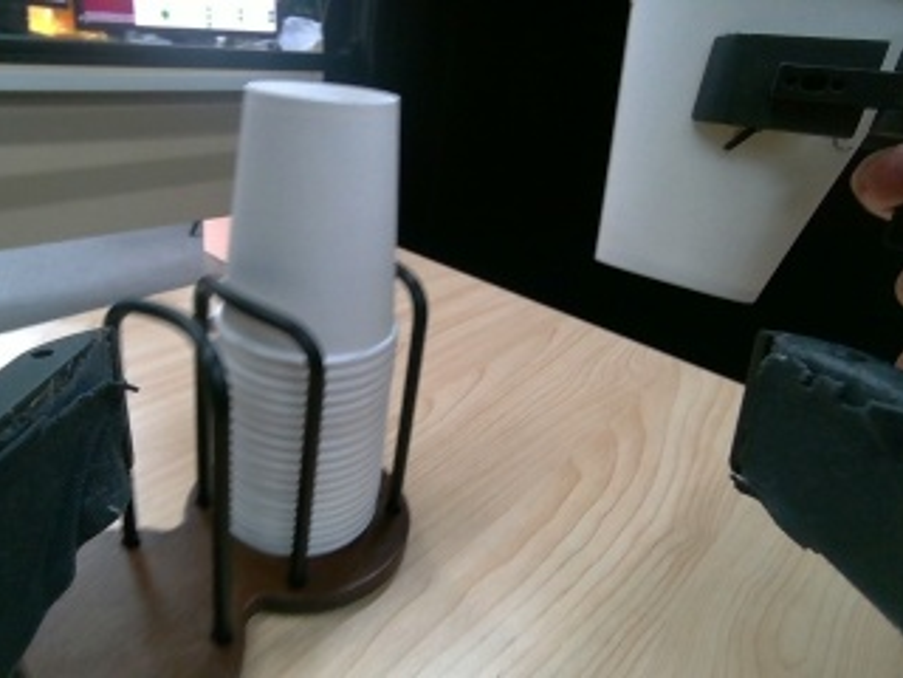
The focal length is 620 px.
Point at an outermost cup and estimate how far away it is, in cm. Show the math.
Location: (311, 264)
Edges: (231, 215), (395, 220)
Span in pixels = sqrt((395 - 231)^2 + (220 - 215)^2) = 164 px
Real span: about 5.9 cm
Depth = focal length * real span / span in pixels = 620 * 5.9 / 164 = 22.3 cm
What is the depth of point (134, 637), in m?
0.226
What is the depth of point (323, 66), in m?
1.559
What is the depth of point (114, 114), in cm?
148.7
